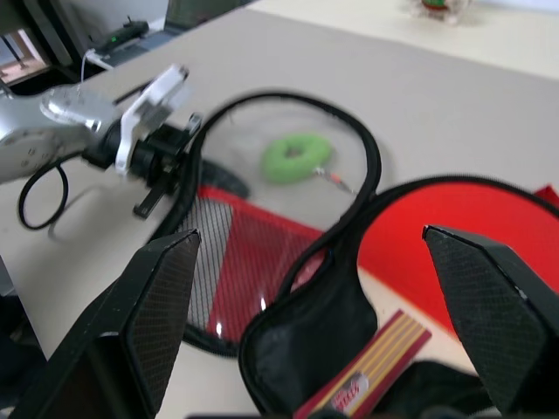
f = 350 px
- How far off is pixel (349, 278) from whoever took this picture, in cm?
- It's about 26.5 cm away.
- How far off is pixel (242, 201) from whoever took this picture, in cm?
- It's about 32.6 cm away.
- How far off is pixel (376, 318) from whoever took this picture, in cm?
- It's about 24.5 cm away.
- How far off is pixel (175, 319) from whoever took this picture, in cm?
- It's about 8.4 cm away.
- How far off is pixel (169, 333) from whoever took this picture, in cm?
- It's about 7.9 cm away.
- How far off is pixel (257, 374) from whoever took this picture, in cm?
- It's about 22.5 cm away.
